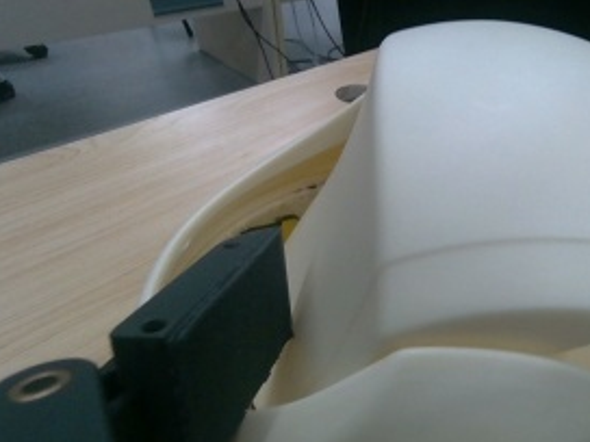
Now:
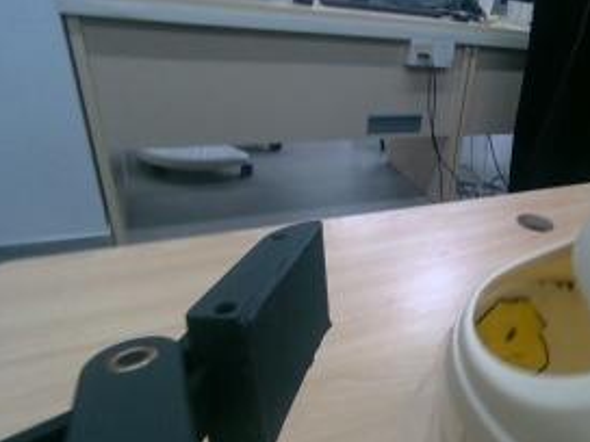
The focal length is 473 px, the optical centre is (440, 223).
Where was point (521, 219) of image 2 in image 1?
[341, 93]
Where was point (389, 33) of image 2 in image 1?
out of view
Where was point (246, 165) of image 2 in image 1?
[1, 84]
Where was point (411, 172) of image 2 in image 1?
[231, 58]
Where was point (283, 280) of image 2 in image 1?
on the gripper
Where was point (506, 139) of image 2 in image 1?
[330, 1]
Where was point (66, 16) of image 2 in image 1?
out of view
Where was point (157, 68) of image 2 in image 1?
out of view
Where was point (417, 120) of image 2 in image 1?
out of view
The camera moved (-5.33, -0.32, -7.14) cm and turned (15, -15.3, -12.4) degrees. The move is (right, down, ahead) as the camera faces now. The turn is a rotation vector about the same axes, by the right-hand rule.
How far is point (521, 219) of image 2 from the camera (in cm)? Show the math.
In image 1: (341, 93)
Lens distortion: small
Corrected for the turn = (341, 93) rotated by (-15, 15.3, 12.4) degrees = (485, 217)
Parallax in x = 485 - 521 = -36 px
Pixels from centre = 485 - 440 = 45 px
Depth = (focal length * move right - pixels from centre * move ahead) / parallax = (473 * (-5.33) - 45 * (-7.14)) / (-36) = (-2521.09 - (-321.3)) / (-36) = -2199.79 / (-36) = 61.1 cm
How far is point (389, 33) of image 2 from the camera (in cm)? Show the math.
In image 1: out of view, so can't triangulate
Estimated depth ≈ 151.0 cm
